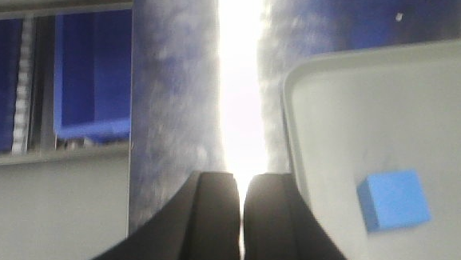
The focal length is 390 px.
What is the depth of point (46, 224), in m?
1.107
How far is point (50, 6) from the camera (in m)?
0.528
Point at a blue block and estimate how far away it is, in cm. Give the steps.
Pixel: (392, 201)
Endpoints: (361, 207), (423, 193)
Apparent size = √((423 - 361)² + (207 - 193)²) = 64 px
Physical size ≈ 4.4 cm
Distance = focal length × physical size / apparent size = 390 × 4.4 / 64 = 26.8 cm
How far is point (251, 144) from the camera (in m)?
0.332
